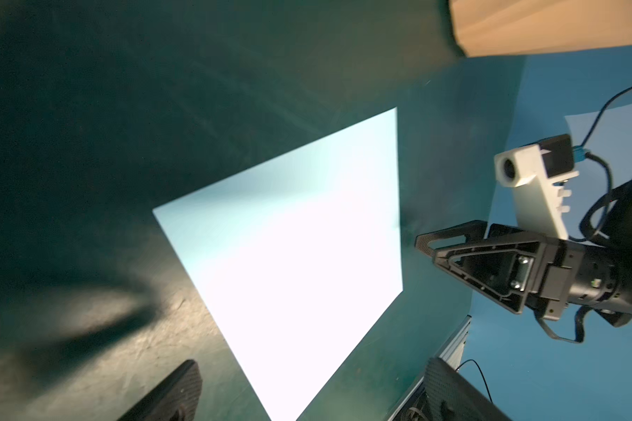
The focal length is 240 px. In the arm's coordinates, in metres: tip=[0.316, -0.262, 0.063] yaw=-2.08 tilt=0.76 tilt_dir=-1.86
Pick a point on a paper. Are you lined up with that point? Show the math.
Paper: pixel (284, 239)
Spot straight below the gripper: (244, 289)
Offset right in the image ~ 0.029 m
Offset up in the image ~ 0.022 m
Image right, in the arm's axes = (cos(yaw), sin(yaw)) = (cos(-2.08), sin(-2.08)) = (-0.487, -0.873)
Image up, in the arm's axes = (-sin(yaw), cos(yaw)) = (0.873, -0.487)
Move = offset right * image right + offset up * image up = 0.029 * (-0.487, -0.873) + 0.022 * (0.873, -0.487) = (0.005, -0.036) m
Goal = tip + move = (0.316, -0.262) + (0.005, -0.036) = (0.321, -0.298) m
Length of the move = sqrt(0.005**2 + (-0.036)**2) = 0.036 m
Lined up (within 0.02 m)? 0.036 >= 0.02, so no
